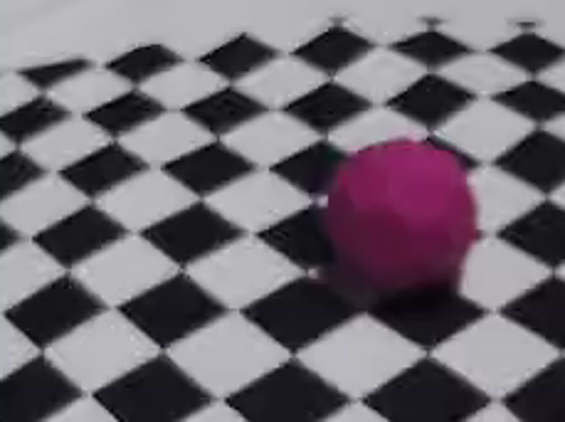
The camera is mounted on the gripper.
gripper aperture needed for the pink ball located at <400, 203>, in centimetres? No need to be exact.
approximately 3 cm

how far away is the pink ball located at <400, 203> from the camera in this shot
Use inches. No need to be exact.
approximately 11 in

